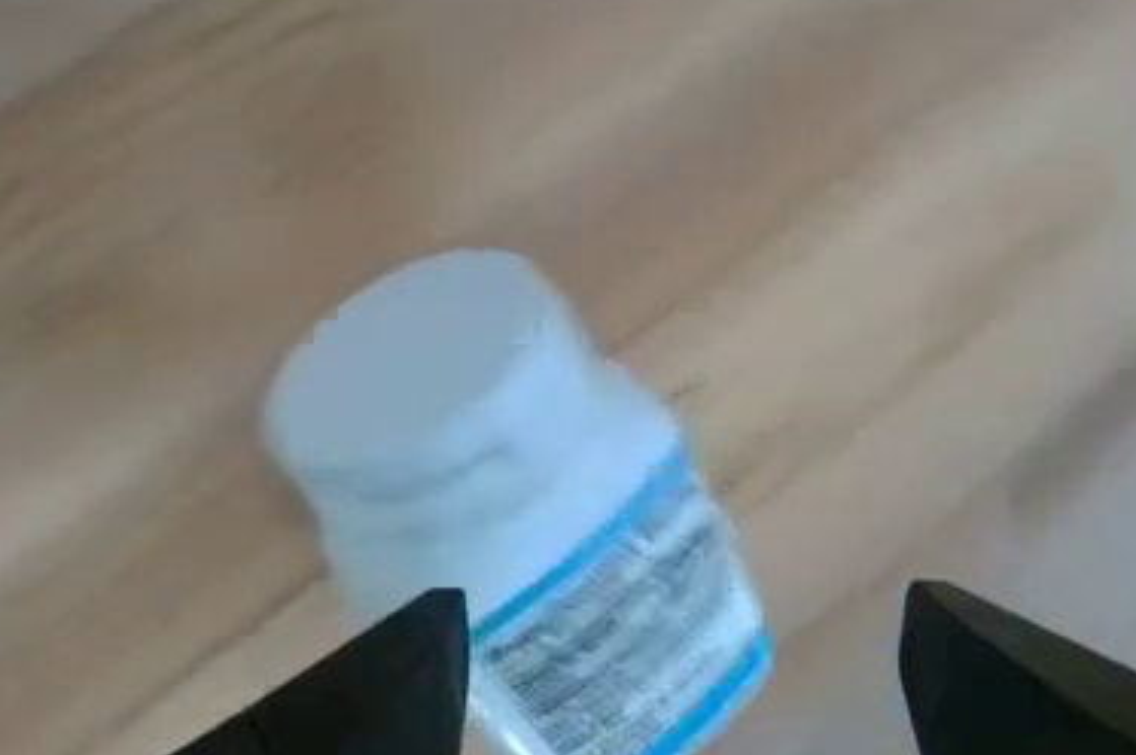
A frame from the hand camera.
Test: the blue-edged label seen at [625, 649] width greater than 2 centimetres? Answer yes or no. Yes
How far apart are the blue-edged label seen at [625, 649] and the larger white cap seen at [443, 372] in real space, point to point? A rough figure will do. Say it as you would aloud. Five centimetres
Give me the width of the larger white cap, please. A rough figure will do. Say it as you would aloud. Four centimetres
